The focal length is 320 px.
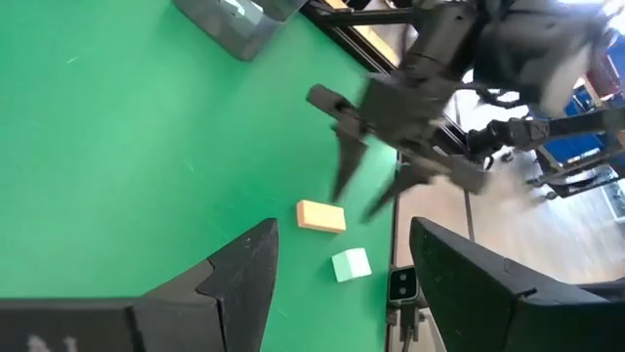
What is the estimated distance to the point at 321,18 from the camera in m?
0.58

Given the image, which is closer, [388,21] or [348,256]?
[348,256]

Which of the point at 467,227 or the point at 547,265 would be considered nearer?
the point at 467,227

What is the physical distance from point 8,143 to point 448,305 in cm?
30.8

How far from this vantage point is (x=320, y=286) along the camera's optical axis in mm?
345

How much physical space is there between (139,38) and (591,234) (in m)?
4.97

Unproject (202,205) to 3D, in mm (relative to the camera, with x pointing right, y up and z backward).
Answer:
(-108, -26, -304)

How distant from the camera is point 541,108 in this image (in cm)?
22.8

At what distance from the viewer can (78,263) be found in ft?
0.74

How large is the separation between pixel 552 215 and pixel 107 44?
407.5 cm

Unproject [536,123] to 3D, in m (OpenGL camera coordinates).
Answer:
(0.482, 0.120, -0.681)

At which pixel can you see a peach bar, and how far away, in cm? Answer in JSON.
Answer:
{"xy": [321, 215], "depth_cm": 37.0}

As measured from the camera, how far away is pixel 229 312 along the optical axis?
0.204 feet

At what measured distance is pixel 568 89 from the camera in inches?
9.17

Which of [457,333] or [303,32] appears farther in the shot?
[303,32]

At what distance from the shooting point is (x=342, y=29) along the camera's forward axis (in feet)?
2.00

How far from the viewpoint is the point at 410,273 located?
0.39m

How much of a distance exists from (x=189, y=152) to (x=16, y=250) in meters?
0.15
